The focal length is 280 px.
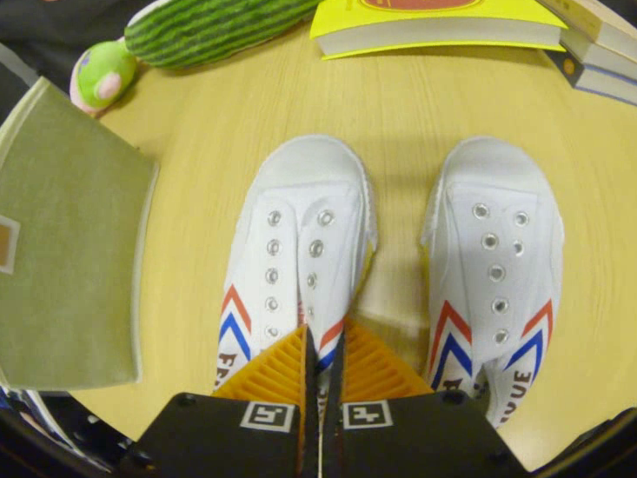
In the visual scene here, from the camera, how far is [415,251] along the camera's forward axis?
17.0 cm

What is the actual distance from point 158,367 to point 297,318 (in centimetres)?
16.1

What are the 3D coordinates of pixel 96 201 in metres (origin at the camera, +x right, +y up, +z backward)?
(-0.196, 0.031, -0.185)

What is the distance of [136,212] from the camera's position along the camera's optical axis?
0.234 m

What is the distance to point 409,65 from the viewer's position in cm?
21.9

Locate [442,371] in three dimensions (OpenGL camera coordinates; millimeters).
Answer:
(63, -81, -119)

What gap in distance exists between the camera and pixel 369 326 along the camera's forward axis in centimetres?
16.3

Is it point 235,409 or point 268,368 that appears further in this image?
point 268,368

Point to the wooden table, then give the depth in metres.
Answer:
(384, 105), 0.210 metres

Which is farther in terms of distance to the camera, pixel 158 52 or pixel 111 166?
pixel 158 52

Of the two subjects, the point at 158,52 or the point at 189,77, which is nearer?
the point at 158,52

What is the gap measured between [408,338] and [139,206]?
26.8 cm

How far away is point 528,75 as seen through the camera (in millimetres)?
182

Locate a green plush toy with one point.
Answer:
[219,14]

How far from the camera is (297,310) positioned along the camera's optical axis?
0.497 ft

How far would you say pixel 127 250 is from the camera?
0.222m

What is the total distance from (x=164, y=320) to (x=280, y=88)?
0.912 feet

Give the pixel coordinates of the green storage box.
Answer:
(58, 262)

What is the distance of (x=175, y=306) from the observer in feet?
0.667
